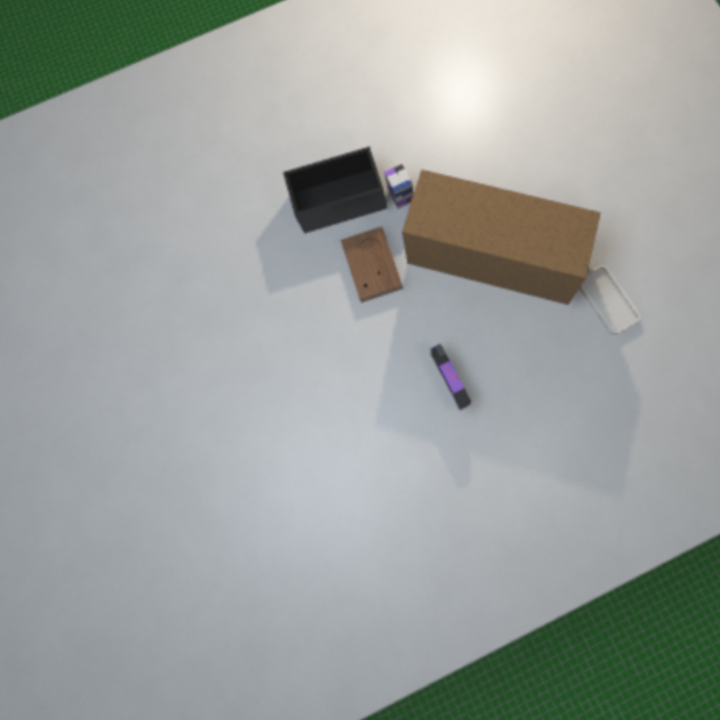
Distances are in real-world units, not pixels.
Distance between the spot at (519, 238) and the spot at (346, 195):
313 mm
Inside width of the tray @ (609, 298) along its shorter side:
44 mm
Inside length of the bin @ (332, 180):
127 mm
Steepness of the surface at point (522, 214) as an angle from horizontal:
0°
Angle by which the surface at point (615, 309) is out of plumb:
90°
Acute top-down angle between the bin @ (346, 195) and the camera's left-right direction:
16°
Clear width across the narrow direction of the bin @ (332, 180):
65 mm
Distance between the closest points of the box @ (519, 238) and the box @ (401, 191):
18 mm
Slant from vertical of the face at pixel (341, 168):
1°
